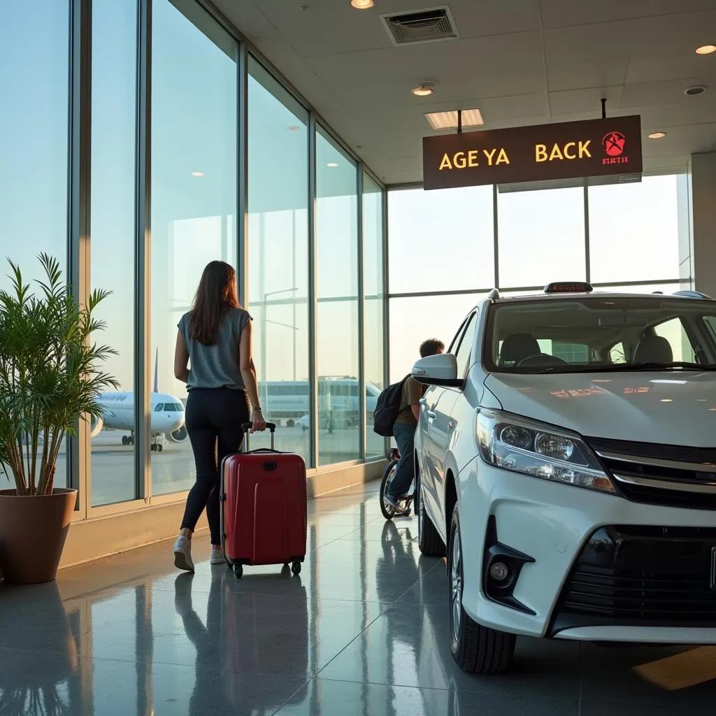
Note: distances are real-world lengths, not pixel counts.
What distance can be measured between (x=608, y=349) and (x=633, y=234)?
872 cm

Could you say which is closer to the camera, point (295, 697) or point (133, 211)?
point (295, 697)

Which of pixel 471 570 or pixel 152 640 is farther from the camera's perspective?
pixel 152 640

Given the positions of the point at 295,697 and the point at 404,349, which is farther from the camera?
the point at 404,349

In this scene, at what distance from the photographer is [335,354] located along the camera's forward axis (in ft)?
33.8

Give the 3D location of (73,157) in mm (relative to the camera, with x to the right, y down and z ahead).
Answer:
(-1785, -1255, 5023)

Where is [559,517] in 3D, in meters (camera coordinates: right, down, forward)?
(0.55, 0.44, 2.21)

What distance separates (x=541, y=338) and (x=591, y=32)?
4862 millimetres

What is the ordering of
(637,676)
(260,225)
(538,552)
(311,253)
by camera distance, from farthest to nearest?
(311,253) → (260,225) → (637,676) → (538,552)

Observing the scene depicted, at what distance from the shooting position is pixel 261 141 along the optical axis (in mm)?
7875

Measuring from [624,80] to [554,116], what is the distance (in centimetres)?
119

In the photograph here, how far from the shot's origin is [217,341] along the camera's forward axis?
4.68 meters

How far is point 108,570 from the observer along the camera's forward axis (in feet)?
15.1

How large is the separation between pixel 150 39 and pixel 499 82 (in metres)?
3.85

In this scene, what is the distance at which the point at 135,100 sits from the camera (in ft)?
18.8

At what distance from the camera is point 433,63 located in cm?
782

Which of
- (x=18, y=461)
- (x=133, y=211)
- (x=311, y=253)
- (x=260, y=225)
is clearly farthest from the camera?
(x=311, y=253)

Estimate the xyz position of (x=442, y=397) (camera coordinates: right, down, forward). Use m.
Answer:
(0.39, 0.18, 3.69)

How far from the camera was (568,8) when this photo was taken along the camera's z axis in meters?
6.59

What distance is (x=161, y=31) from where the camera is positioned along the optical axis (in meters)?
6.14

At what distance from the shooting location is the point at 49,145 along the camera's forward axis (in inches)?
191

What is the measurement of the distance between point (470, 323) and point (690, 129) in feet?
24.2

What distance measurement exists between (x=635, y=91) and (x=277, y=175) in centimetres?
390
